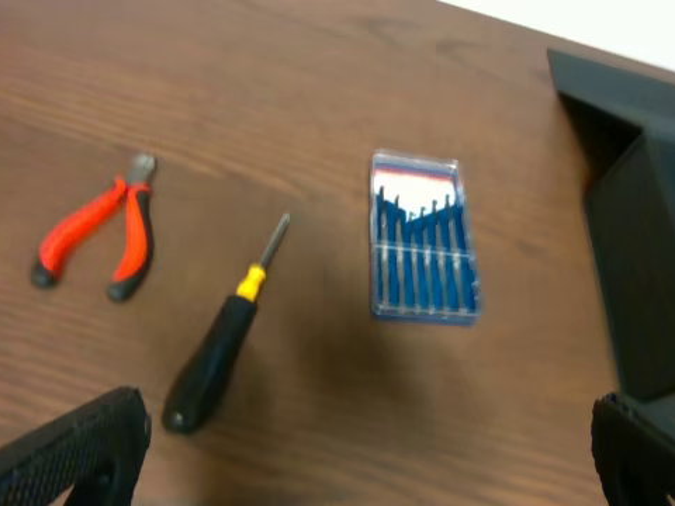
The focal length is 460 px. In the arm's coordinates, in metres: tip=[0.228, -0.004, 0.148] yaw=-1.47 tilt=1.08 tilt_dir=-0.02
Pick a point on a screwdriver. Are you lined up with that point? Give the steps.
Screwdriver: at (201, 384)
Where the gripper would land if it went straight down: (299, 502)
Gap right in the picture: about -0.054 m
Gap up in the picture: about 0.050 m
Picture right, in the arm's axes = (cos(yaw), sin(yaw)) = (cos(-1.47), sin(-1.47)) = (0.101, -0.995)
Picture up, in the arm's axes = (-sin(yaw), cos(yaw)) = (0.995, 0.101)
Move = gap right * picture right + gap up * picture up = -0.054 * (0.101, -0.995) + 0.050 * (0.995, 0.101) = (0.044, 0.059) m
New position = tip + move = (0.228, -0.004) + (0.044, 0.059) = (0.272, 0.055) m
Length of the move = sqrt(0.044^2 + 0.059^2) = 0.074 m
Lined up (within 0.02 m)? 0.074 >= 0.02, so no
